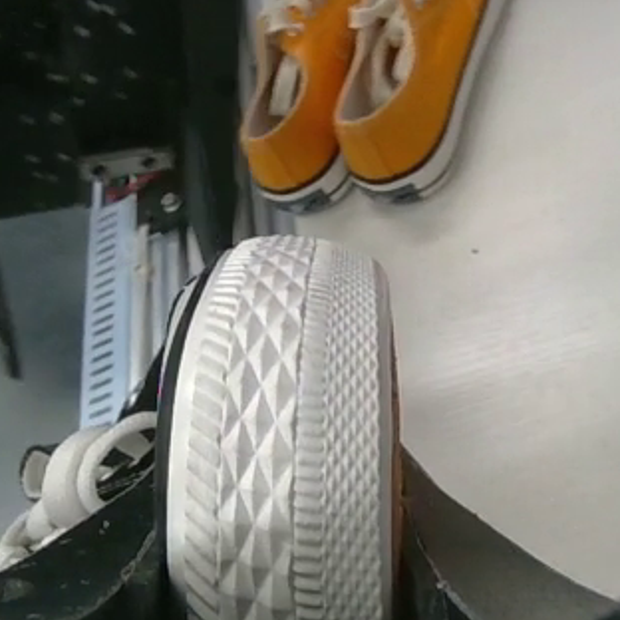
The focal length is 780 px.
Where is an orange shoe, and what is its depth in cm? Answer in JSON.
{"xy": [428, 12], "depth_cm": 46.3}
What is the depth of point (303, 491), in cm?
8.9
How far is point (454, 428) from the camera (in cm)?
39.2
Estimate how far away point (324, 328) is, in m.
0.100
